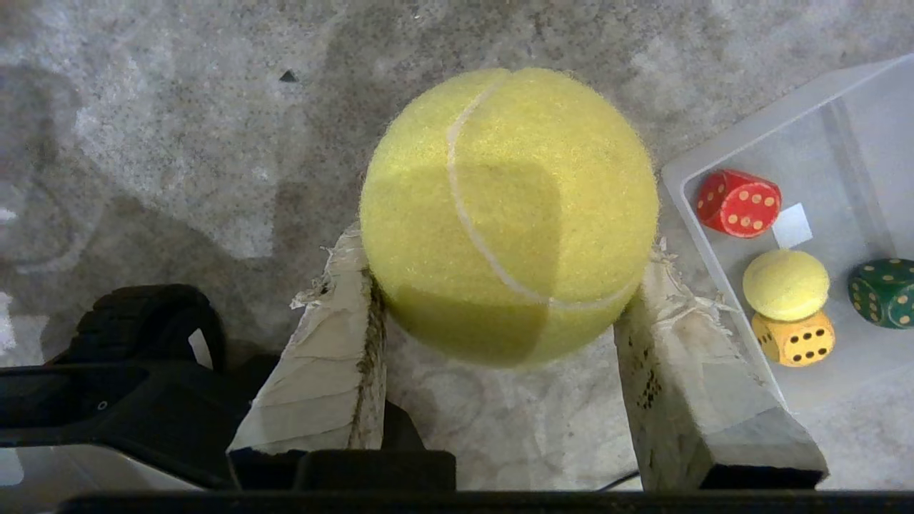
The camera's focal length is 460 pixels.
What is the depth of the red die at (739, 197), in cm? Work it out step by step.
Physical size ≈ 5.3 cm
Edges: (729, 235), (747, 172)
Size in pixels = √((747 − 729)² + (235 − 172)²) = 66 px
Distance = focal length × physical size ÷ size in pixels = 460 × 5.3 ÷ 66 = 36.9 cm
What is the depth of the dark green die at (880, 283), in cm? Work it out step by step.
Physical size ≈ 6.4 cm
Edges: (880, 258), (880, 326)
Size in pixels = 326 − 258 = 68 px
Distance = focal length × physical size ÷ size in pixels = 460 × 6.4 ÷ 68 = 43.3 cm
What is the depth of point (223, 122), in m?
0.421
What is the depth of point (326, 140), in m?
0.422
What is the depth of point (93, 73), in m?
0.411
